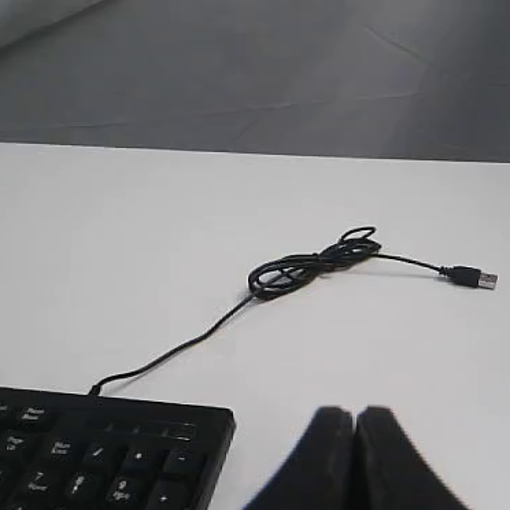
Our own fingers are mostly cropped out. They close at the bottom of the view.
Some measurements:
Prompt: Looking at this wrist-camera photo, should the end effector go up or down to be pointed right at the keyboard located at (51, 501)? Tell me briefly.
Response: Should be down.

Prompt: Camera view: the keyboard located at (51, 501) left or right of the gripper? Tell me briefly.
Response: Pretty sure it's left.

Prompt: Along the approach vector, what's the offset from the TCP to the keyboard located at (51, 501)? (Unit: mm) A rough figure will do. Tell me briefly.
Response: Close to 134 mm.

